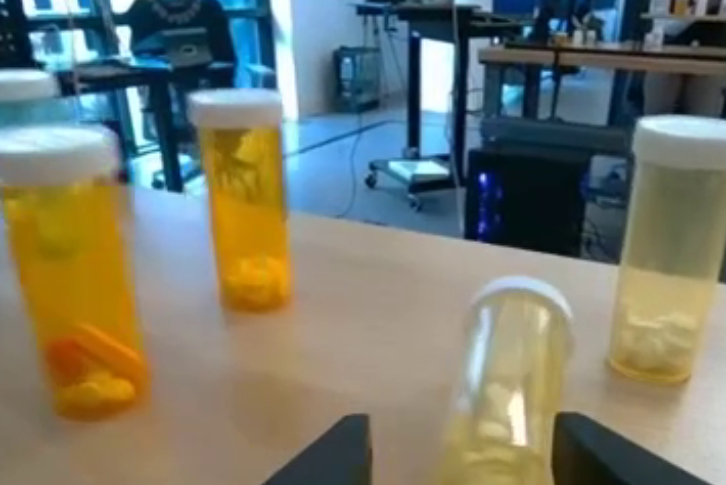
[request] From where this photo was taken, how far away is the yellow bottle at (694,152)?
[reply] 14.0 centimeters
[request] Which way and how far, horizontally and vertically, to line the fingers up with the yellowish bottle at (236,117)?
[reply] left 5.6 centimeters and up 4.6 centimeters
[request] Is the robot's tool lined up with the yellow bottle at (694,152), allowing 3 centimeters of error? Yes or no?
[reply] no
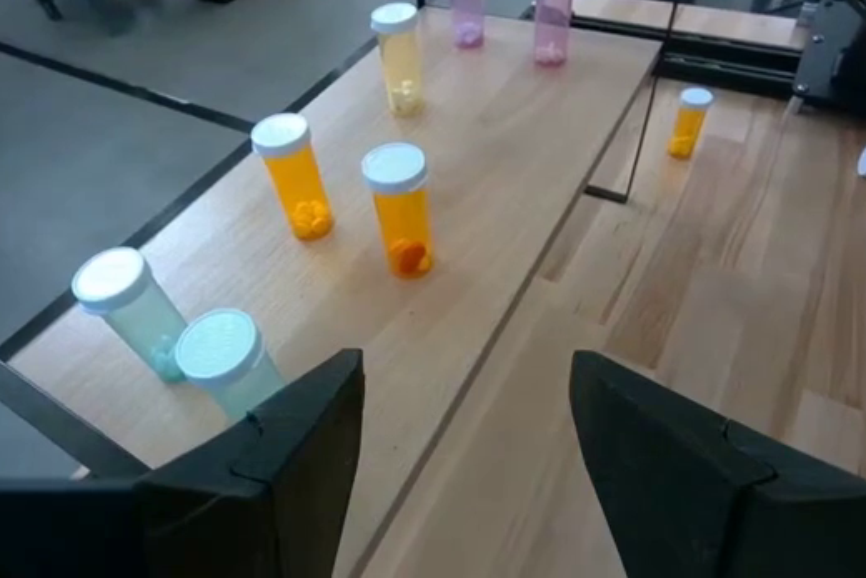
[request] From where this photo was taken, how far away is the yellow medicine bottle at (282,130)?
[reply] 24.5 centimeters
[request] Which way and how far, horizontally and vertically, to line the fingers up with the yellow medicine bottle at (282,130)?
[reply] left 7.7 centimeters and up 3.7 centimeters
